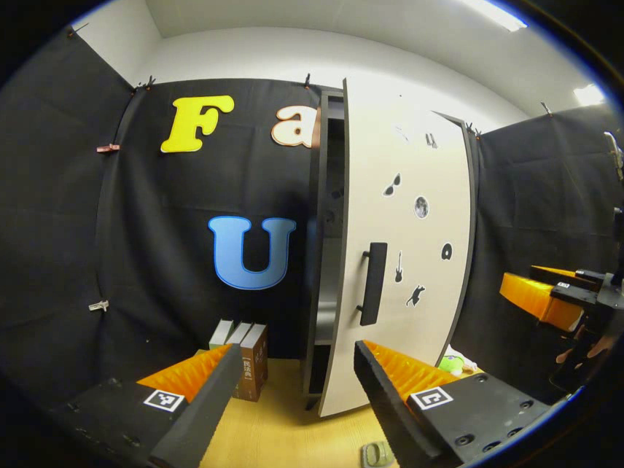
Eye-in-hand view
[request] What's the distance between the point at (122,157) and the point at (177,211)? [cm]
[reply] around 36.0 cm
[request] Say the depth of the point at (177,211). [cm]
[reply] around 76.4 cm
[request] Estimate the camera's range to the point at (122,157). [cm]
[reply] around 63.7 cm
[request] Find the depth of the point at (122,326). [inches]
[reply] around 24.9 in
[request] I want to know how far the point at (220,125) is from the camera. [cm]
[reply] around 77.1 cm
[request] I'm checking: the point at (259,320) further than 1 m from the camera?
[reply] no
